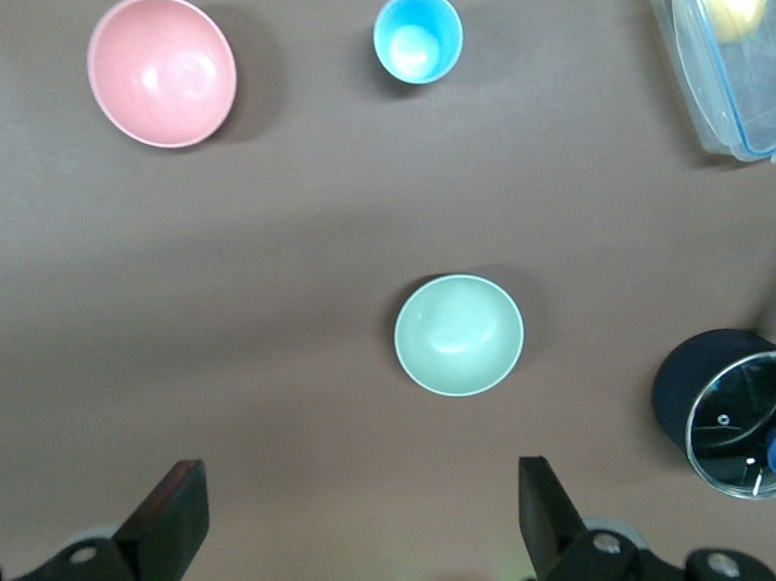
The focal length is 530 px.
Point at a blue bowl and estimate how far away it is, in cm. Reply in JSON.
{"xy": [418, 30], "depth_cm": 52.3}
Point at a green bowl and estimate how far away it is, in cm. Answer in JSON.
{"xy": [458, 339], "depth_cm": 60.6}
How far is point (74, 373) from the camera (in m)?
0.61
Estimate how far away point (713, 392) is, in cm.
55.3
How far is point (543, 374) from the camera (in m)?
0.62
